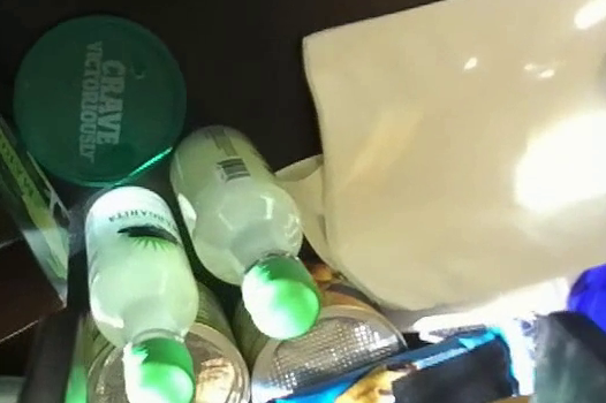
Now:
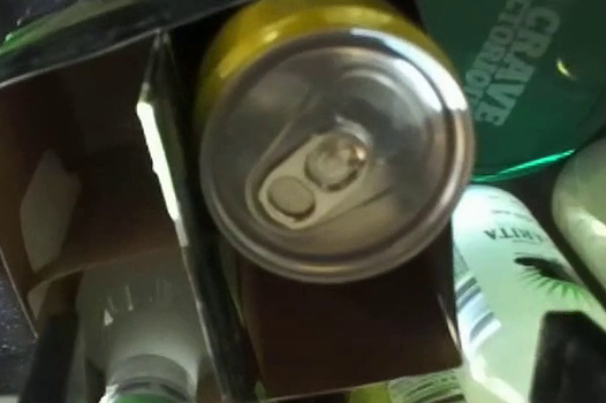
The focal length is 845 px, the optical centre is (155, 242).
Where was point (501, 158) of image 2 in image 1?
[126, 165]
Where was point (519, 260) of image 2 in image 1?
[120, 231]
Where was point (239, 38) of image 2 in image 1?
out of view
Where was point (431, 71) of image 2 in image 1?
out of view
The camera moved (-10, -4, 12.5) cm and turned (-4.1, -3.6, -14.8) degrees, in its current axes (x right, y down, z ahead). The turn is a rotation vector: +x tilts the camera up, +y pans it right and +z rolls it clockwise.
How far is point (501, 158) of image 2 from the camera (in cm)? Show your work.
Same point in image 1: (126, 165)
Lens distortion: small
Without the rotation = (126, 165) rotated by (4.1, 3.6, 14.8) degrees = (207, 106)
Shift in x = 207 - 501 = -294 px
Pixels from centre = 207 - 155 = 52 px
Depth = (focal length * move right - pixels from centre * move ahead) / shift = (845 * (-10) - 52 * 12.5) / (-294) = (-8450 - 650) / (-294) = -9100 / (-294) = 31.0 cm
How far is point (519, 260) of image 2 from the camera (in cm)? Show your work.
Same point in image 1: (120, 231)
Lens distortion: small
Without the rotation = (120, 231) rotated by (4.1, 3.6, 14.8) degrees = (184, 169)
Shift in x = 184 - 519 = -335 px
Pixels from centre = 184 - 155 = 29 px
Depth = (focal length * move right - pixels from centre * move ahead) / shift = (845 * (-10) - 29 * 12.5) / (-335) = (-8450 - 362.5) / (-335) = -8812.5 / (-335) = 26.3 cm
